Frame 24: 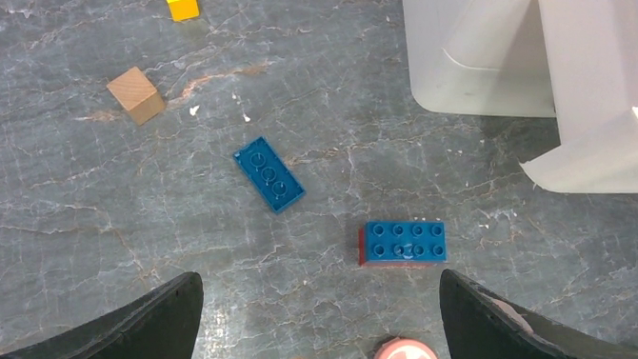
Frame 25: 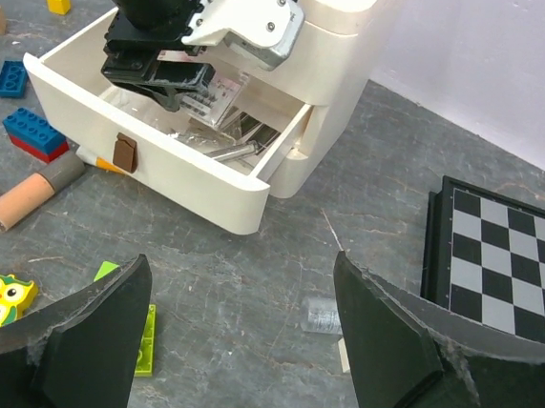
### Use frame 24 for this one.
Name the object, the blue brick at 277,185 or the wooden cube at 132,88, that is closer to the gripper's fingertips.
The blue brick.

